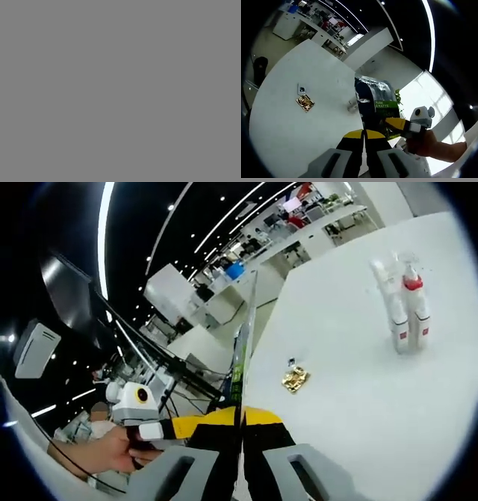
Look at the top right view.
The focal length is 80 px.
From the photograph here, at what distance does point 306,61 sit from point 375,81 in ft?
1.534

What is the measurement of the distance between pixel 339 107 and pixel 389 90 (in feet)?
0.940

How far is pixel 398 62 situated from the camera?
9.262 ft

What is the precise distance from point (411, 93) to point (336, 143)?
105.49 inches

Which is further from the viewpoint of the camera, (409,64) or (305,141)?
(409,64)

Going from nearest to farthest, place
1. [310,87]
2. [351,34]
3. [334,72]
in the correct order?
1. [310,87]
2. [334,72]
3. [351,34]

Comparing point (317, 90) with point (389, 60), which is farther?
point (389, 60)

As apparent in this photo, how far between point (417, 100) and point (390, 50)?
2.558 metres

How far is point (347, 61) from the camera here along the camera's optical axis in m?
2.626

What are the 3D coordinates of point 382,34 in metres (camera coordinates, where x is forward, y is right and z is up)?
(2.172, 0.678, 2.135)

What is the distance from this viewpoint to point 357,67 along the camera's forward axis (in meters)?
3.004

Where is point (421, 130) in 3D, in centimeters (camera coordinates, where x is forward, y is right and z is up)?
(14.4, 14.8, -9.2)

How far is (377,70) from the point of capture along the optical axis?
127.97 inches

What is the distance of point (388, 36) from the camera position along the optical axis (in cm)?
228.0

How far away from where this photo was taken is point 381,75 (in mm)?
3062

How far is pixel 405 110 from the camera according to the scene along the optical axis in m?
2.231

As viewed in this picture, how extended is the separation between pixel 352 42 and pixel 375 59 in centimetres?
259.1

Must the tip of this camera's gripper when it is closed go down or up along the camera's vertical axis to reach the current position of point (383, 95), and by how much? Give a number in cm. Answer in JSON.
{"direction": "up", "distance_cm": 4.6}

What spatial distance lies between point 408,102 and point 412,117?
2.432 meters

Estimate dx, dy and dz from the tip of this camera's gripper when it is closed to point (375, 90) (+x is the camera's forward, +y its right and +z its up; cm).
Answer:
(6.0, 3.0, 5.8)

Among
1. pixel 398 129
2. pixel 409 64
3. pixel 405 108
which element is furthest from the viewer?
pixel 409 64

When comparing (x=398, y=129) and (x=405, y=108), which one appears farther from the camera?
(x=405, y=108)

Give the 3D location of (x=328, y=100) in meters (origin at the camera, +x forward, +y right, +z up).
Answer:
(0.359, -0.175, -0.034)

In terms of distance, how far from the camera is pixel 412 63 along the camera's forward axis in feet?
8.210

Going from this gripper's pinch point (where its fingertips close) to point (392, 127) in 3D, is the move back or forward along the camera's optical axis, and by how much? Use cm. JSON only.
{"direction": "forward", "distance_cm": 3.1}

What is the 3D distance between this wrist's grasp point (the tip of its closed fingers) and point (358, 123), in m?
0.344

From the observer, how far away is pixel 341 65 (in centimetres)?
89.0
